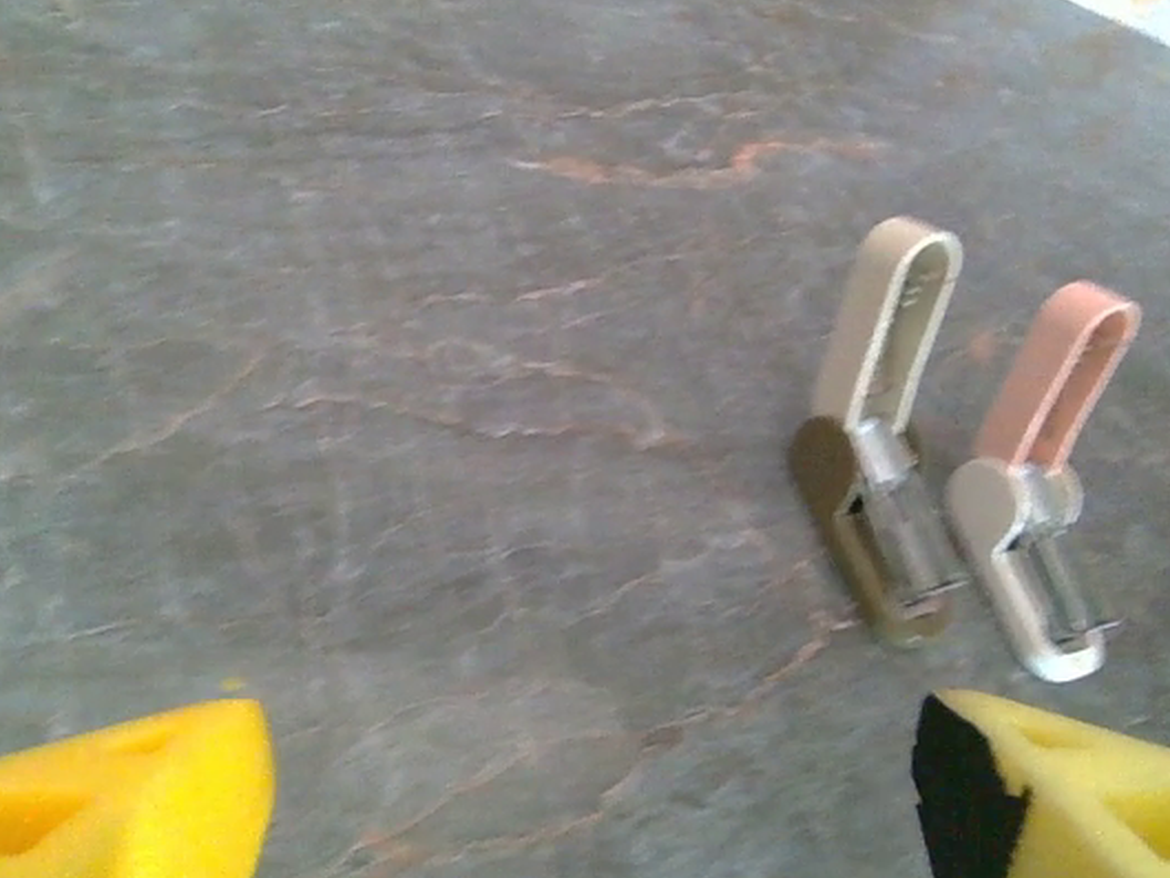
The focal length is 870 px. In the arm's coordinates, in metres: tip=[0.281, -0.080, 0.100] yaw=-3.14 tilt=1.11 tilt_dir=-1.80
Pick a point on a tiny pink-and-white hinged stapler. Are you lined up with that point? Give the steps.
Tiny pink-and-white hinged stapler: at (1016, 498)
Spot straight below the gripper: (396, 859)
Gap right in the image ≈ 0.162 m
Gap up in the image ≈ 0.099 m
Image right, in the arm's axes = (cos(yaw), sin(yaw)) = (cos(-3.14), sin(-3.14)) = (-1.000, -0.002)
Image up, in the arm's axes = (-sin(yaw), cos(yaw)) = (0.002, -1.000)
Move = gap right · image right + gap up · image up = 0.162 · (-1.000, -0.002) + 0.099 · (0.002, -1.000) = (-0.162, -0.099) m
New position = tip + move = (0.281, -0.080) + (-0.162, -0.099) = (0.119, -0.179) m
Length of the move = √((-0.162)² + (-0.099)²) = 0.190 m
Lined up (within 0.02 m)? 0.190 ≥ 0.02, so no
